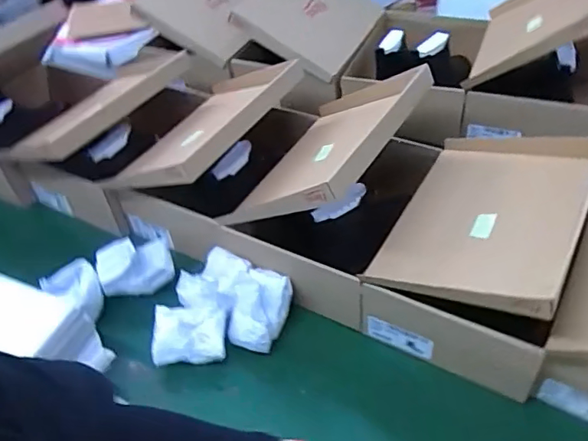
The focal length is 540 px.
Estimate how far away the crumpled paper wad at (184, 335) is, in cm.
82.0
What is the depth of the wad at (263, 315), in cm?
84.8
